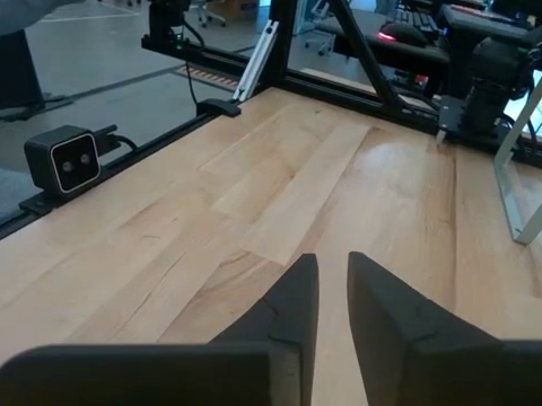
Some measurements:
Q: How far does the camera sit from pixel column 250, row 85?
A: It's about 23.1 inches away.
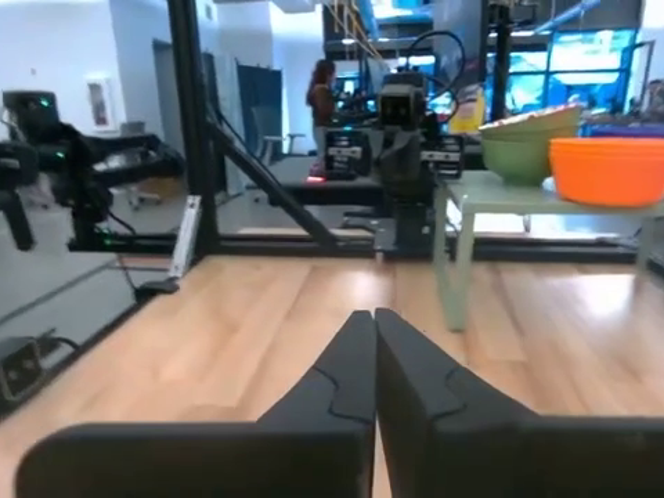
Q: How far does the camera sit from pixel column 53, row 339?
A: It's about 17.8 inches away.
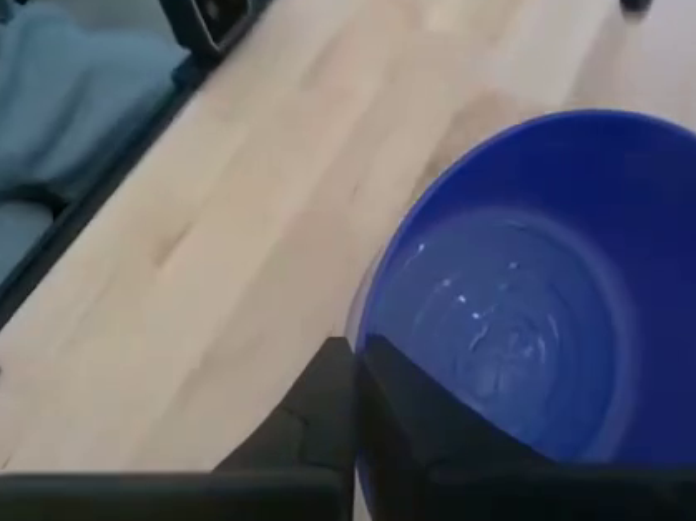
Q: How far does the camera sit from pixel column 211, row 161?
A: It's about 11.4 inches away.
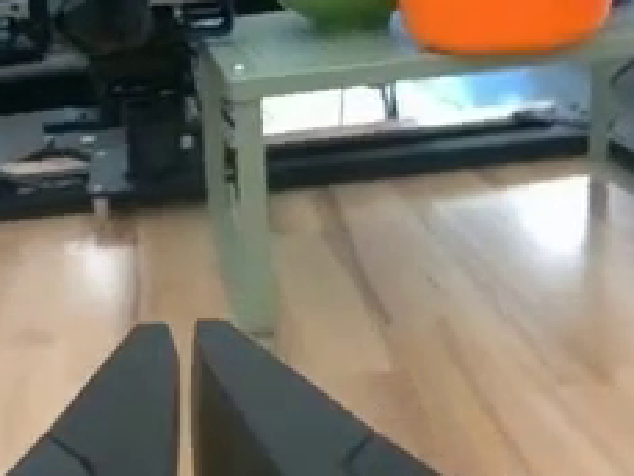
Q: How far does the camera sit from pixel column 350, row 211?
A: It's about 28.0 inches away.
